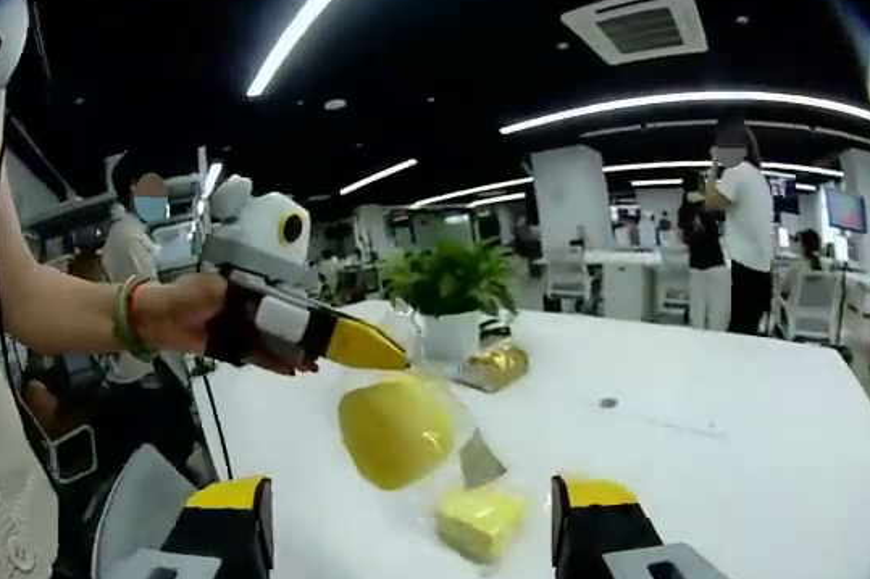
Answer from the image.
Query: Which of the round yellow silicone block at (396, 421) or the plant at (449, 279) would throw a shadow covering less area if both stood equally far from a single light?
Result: the round yellow silicone block
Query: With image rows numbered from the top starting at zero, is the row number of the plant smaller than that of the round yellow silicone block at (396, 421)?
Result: yes
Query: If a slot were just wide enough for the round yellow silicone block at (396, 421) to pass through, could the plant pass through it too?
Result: no
